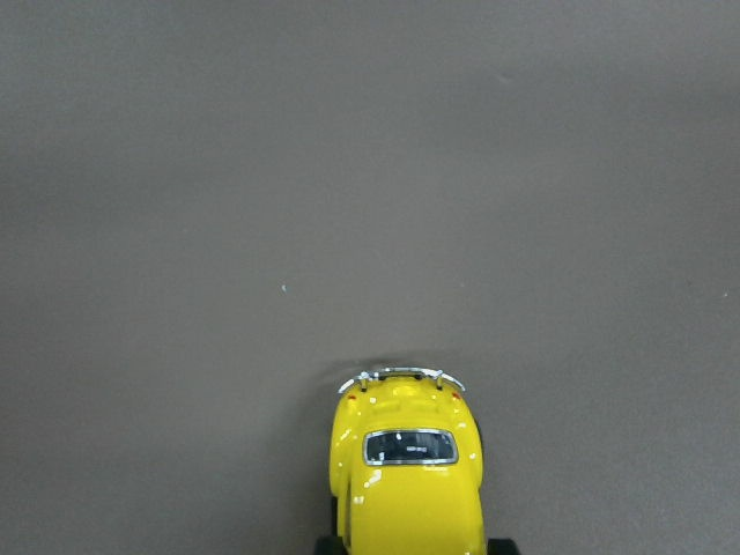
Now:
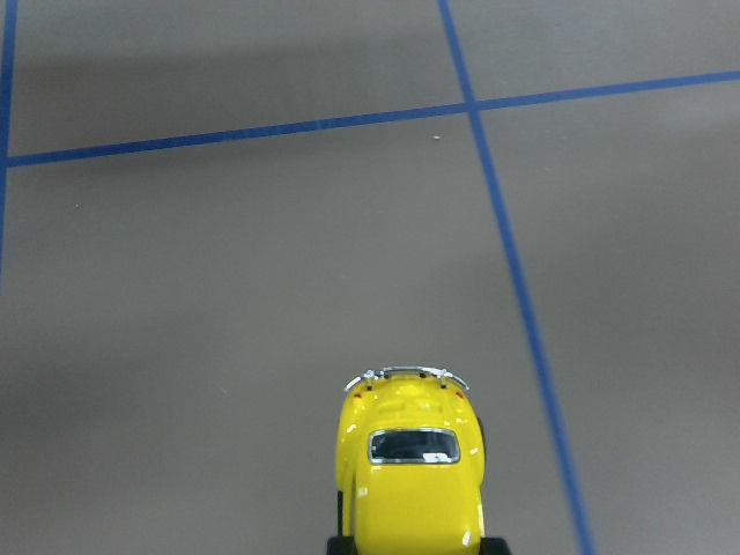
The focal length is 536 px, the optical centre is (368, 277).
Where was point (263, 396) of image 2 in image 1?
[339, 261]
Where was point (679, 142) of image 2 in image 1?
out of view
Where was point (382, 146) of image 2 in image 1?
out of view
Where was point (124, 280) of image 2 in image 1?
[88, 58]
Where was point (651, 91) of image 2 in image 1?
out of view
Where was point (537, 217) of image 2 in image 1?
out of view
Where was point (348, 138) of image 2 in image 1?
out of view
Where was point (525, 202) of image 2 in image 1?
out of view
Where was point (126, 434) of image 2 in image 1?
[91, 320]
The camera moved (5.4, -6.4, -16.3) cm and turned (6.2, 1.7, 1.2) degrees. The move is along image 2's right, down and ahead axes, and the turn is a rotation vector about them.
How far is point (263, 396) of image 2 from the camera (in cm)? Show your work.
Match in image 1: (339, 261)
Lens distortion: small
With the camera's turn undone = (339, 261) rotated by (-6.2, -1.7, -1.2) degrees = (323, 320)
Shift in y = 320 - 396 = -76 px
Pixels from centre = 320 - 277 = 43 px
Depth = (focal length * move down - pixels from centre * move ahead) / shift = (536 * (-6.4) - 43 * (-16.3)) / (-76) = (-3430.4 - (-700.9)) / (-76) = -2729.5 / (-76) = 35.9 cm
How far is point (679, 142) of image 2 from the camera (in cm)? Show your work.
Match in image 1: out of view, so can't triangulate
Depth by eye ≈ 44.5 cm
